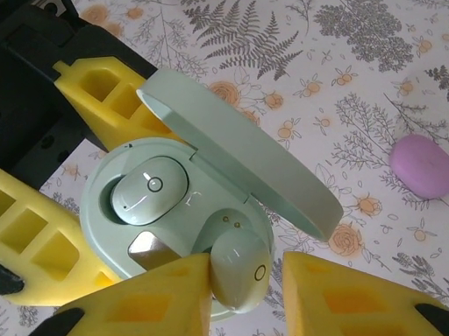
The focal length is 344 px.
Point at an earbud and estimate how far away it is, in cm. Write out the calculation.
Location: (238, 264)
Edge pixels: (240, 230), (240, 311)
Size in pixels = 311 - 230 = 81 px
Physical size ≈ 2.1 cm
Distance = focal length · physical size / size in pixels = 344 · 2.1 / 81 = 8.9 cm
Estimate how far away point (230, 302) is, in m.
0.085
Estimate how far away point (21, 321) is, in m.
0.301
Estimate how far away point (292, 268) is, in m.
0.080
